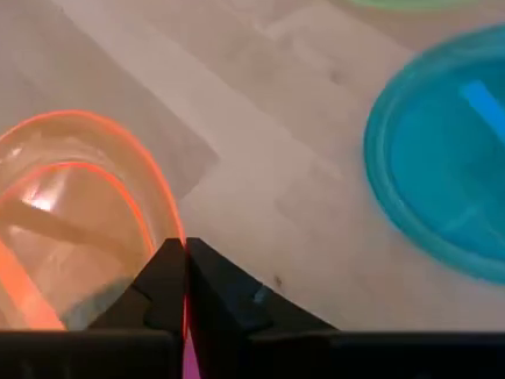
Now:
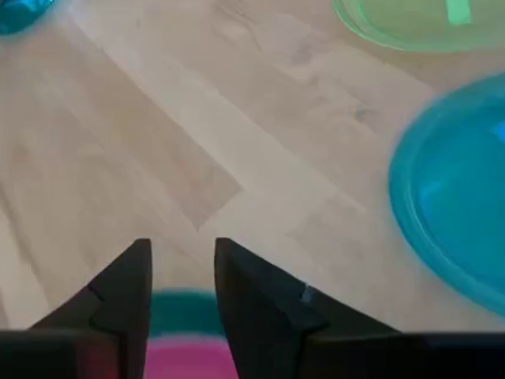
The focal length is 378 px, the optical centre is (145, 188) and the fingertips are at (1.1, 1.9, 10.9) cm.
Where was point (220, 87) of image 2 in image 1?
[189, 46]
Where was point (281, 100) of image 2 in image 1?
[255, 62]
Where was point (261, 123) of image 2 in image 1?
[236, 87]
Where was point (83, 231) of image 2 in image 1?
[60, 209]
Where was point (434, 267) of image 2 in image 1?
[406, 230]
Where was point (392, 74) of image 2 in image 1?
[366, 33]
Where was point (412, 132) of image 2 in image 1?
[385, 96]
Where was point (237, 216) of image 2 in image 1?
[218, 187]
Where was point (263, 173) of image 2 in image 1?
[241, 141]
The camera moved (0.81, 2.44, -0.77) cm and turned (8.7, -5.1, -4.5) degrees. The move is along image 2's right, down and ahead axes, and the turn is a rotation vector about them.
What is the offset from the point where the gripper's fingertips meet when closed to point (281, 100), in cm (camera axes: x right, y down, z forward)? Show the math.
Match in image 1: (255, 62)
Lens distortion: small
With the camera's turn undone = (255, 62) rotated by (-8.7, 5.1, 4.5) degrees = (295, 130)
Parallax in y = 130 - 100 = 30 px
Pixels from centre = 130 - 188 = -58 px
Depth = (focal length * move down - pixels from centre * move ahead) / parallax = (378 * 2.44 - (-58) * (-0.77)) / 30 = (922.32 - 44.66) / 30 = 877.66 / 30 = 29.3 cm
Right of the camera = (x - centre x) * depth / focal length = (281 - 145) * 29.3 / 378 = 10.5 cm
Down from the camera = (y - centre y) * depth / focal length = (100 - 188) * 29.3 / 378 = -6.8 cm
From the fingertips = (right, down, depth) - fingertips = (10.5, -6.8, 29.3) - (1.1, 1.9, 10.9) = (9.4, -8.7, 18.4) cm
Between the fingers? no
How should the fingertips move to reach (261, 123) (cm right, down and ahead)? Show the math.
Match in image 1: (236, 87)
Lens distortion: small
With the camera's turn undone = (236, 87) rotated by (-8.7, 5.1, 4.5) degrees = (275, 153)
Parallax in y = 153 - 123 = 30 px
Pixels from centre = 153 - 188 = -35 px
Depth = (focal length * move down - pixels from centre * move ahead) / parallax = (378 * 2.44 - (-35) * (-0.77)) / 30 = (922.32 - 26.95) / 30 = 895.37 / 30 = 29.8 cm
Right of the camera = (x - centre x) * depth / focal length = (261 - 145) * 29.8 / 378 = 9.1 cm
Down from the camera = (y - centre y) * depth / focal length = (123 - 188) * 29.8 / 378 = -5.1 cm
From the fingertips = (right, down, depth) - fingertips = (9.1, -5.1, 29.8) - (1.1, 1.9, 10.9) = (8.0, -7.0, 18.9) cm
Between the fingers? no
